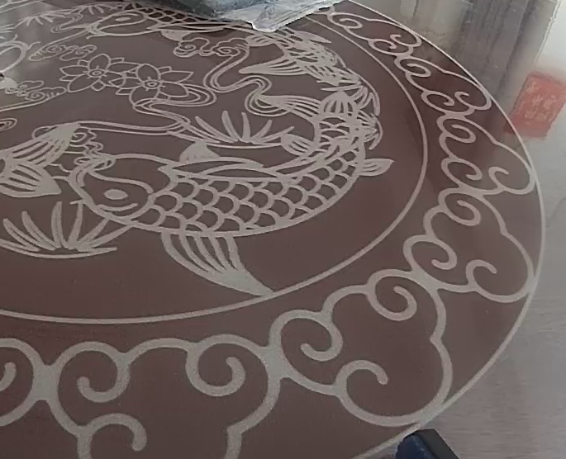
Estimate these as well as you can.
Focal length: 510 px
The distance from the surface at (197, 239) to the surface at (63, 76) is 11 centimetres.
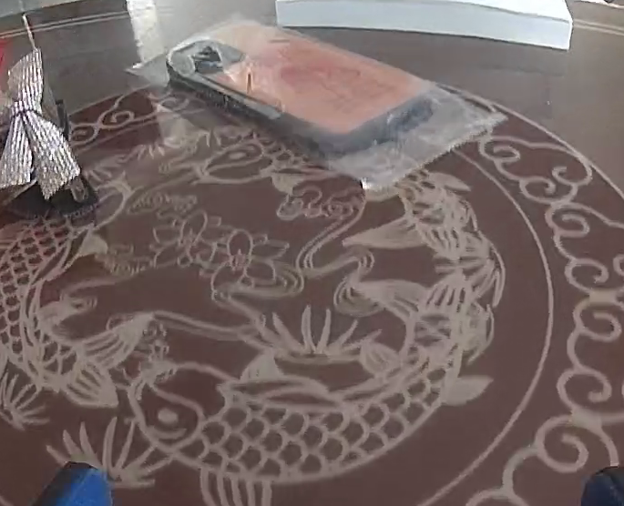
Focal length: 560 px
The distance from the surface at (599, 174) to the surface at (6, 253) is 28 centimetres.
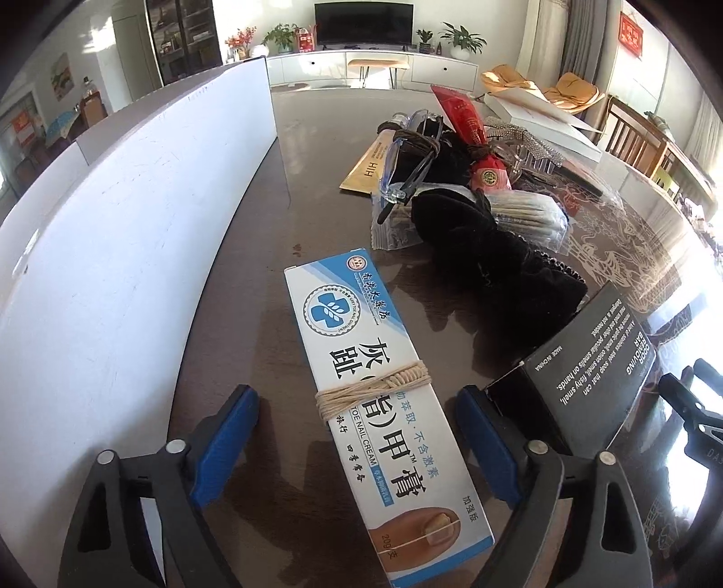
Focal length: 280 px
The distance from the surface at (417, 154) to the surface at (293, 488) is 19 centimetres.
